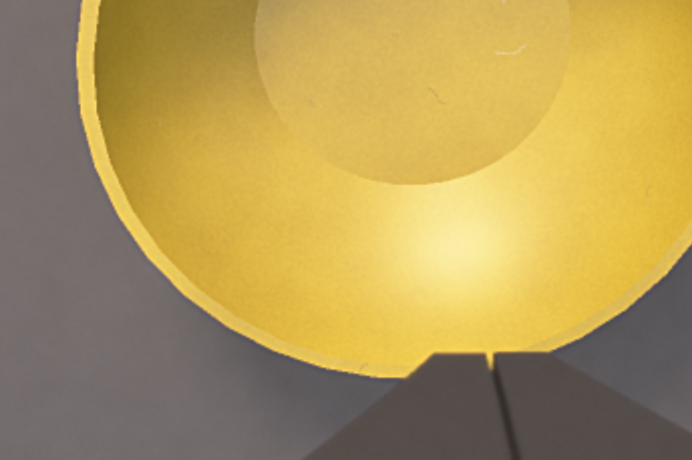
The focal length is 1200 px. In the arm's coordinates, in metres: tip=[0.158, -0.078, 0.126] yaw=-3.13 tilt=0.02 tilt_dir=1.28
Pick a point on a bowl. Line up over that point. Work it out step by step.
Bowl: pixel (417, 57)
Spot straight below the gripper: (441, 31)
Gap right in the picture ≈ -0.005 m
Gap up in the picture ≈ -0.006 m
Picture right, in the arm's axes = (cos(yaw), sin(yaw)) = (cos(-3.13), sin(-3.13)) = (-1.000, -0.012)
Picture up, in the arm's axes = (-sin(yaw), cos(yaw)) = (0.012, -1.000)
Move = gap right · picture right + gap up · picture up = -0.005 · (-1.000, -0.012) + (-0.006) · (0.012, -1.000) = (0.005, 0.006) m
Goal = tip + move = (0.158, -0.078) + (0.005, 0.006) = (0.163, -0.072) m
Length of the move = √(0.005² + 0.006²) = 0.008 m
Lined up already (within 0.02 m)? 0.008 < 0.02, so yes
